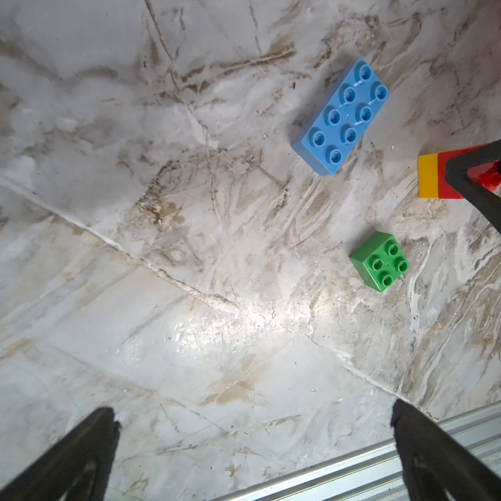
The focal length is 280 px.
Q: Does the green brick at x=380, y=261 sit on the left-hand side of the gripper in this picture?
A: No.
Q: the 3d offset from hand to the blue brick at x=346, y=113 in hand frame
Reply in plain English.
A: 6.1 cm to the right, 8.5 cm up and 14.4 cm forward in the hand's frame.
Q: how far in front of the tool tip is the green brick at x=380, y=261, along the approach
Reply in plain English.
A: Estimated 12.8 cm.
